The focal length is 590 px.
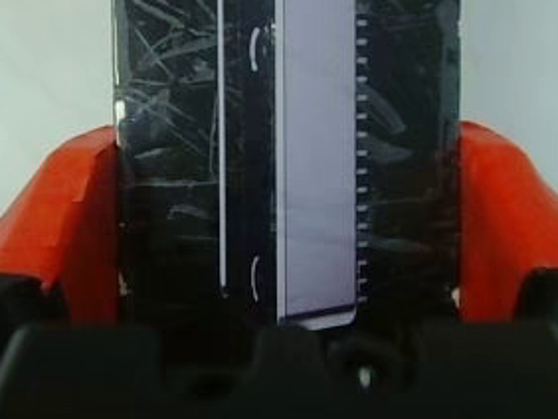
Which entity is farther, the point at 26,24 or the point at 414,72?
the point at 26,24

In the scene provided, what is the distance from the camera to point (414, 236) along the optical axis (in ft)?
0.346

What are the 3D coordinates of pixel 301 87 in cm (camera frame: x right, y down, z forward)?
(0.4, -2.1, 10.2)

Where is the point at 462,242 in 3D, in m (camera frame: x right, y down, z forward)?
(0.033, 0.006, 0.107)

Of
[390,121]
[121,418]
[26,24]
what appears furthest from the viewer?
[26,24]

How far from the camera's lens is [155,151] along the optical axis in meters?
0.106

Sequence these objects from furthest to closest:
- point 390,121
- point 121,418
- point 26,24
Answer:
point 26,24, point 390,121, point 121,418

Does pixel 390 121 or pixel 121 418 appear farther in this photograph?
pixel 390 121

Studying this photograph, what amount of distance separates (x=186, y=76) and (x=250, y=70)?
1.1cm

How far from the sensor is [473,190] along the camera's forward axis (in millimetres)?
104

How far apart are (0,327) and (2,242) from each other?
0.016 m

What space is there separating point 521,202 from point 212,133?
53 mm

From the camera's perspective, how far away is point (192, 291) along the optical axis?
0.106m

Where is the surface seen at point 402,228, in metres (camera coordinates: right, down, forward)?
(0.022, 0.003, 0.105)

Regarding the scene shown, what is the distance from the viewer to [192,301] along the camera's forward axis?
0.106m

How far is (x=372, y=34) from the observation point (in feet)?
0.336

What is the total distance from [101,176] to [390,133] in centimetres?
5.1

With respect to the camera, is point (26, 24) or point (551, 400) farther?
point (26, 24)

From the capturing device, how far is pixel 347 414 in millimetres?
52

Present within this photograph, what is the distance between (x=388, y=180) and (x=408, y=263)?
0.015 meters

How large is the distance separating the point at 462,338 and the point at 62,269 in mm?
54

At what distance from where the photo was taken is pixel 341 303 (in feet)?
0.340

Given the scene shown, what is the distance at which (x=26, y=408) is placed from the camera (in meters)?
0.053
